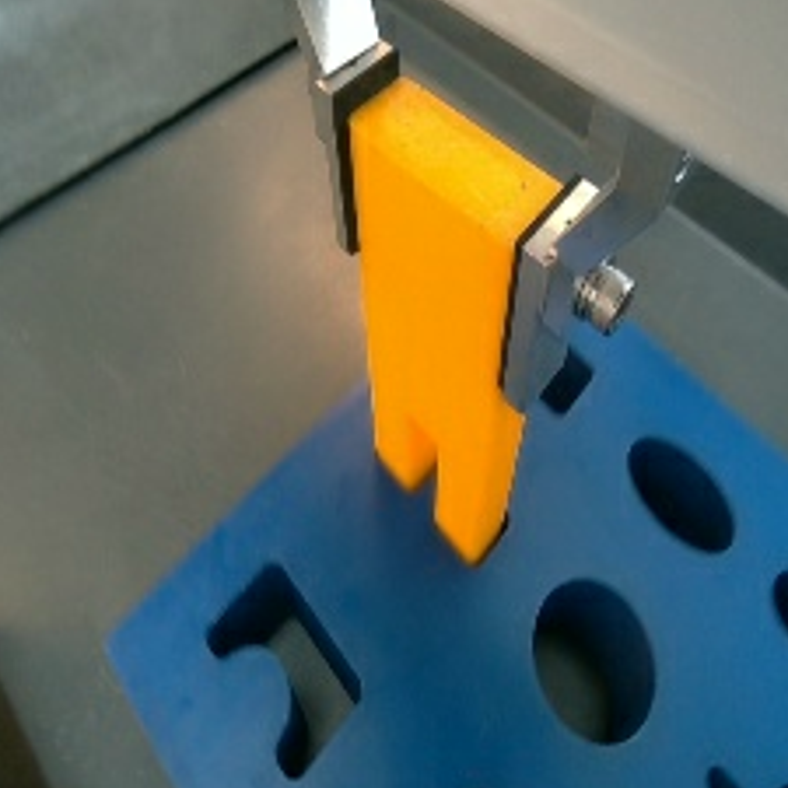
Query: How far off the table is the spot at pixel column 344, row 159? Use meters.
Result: 0.151
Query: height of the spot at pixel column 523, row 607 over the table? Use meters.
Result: 0.049
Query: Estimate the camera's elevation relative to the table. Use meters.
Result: 0.238
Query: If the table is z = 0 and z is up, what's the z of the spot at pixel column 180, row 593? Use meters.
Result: 0.049
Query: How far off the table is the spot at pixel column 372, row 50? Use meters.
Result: 0.165
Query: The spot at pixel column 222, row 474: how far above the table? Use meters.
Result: 0.000
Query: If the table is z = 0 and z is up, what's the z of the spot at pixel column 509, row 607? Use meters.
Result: 0.049
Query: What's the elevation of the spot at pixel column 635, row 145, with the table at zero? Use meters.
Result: 0.183
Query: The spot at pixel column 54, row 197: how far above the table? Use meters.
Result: 0.000
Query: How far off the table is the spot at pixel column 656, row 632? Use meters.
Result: 0.049
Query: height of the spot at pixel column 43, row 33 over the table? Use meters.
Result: 0.045
